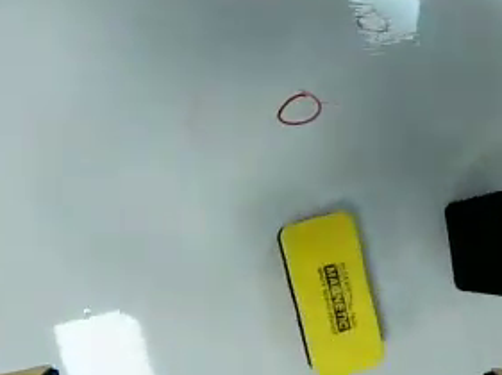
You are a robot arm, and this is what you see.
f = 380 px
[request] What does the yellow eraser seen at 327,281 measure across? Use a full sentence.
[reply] Width-wise, the yellow eraser seen at 327,281 comes in at 5 cm.
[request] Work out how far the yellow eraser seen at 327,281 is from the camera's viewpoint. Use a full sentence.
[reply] The yellow eraser seen at 327,281 appears at a camera distance of 24 cm.
